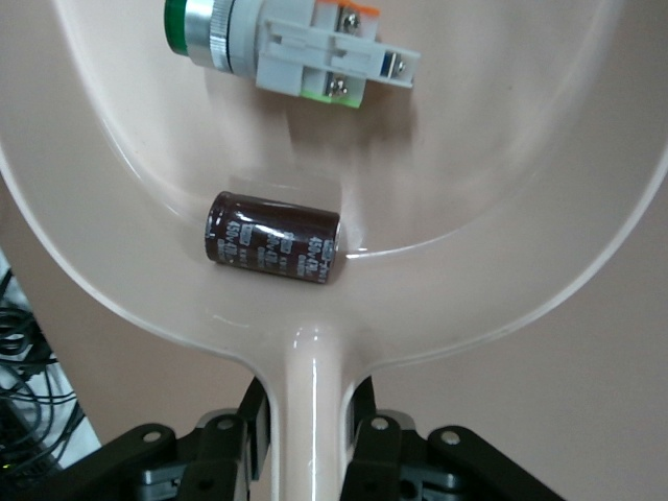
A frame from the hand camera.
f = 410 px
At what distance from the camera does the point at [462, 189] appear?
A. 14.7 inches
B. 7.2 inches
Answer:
B
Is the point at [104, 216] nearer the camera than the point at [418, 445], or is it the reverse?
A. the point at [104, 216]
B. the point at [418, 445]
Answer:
B
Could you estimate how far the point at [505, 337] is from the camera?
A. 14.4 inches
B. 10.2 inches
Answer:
A
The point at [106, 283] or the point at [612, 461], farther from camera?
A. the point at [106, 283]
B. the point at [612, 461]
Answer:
B
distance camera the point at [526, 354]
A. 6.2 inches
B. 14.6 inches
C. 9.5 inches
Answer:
B
